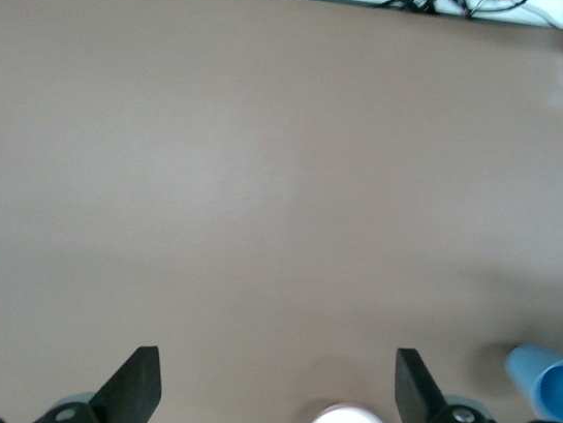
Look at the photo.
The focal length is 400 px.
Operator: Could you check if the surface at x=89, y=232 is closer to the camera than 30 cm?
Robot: Nope.
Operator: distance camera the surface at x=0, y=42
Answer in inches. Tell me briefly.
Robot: The camera is separated from the surface at x=0, y=42 by 26.2 in.
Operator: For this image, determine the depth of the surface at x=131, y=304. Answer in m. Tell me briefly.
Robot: The depth of the surface at x=131, y=304 is 0.632 m.
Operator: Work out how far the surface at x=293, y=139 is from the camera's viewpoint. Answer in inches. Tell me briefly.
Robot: The surface at x=293, y=139 appears at a camera distance of 23.8 in.
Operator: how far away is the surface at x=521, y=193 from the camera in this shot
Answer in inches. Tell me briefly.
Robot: The distance from the camera to the surface at x=521, y=193 is 22.1 in.
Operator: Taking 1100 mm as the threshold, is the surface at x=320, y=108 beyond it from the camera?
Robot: Nope.
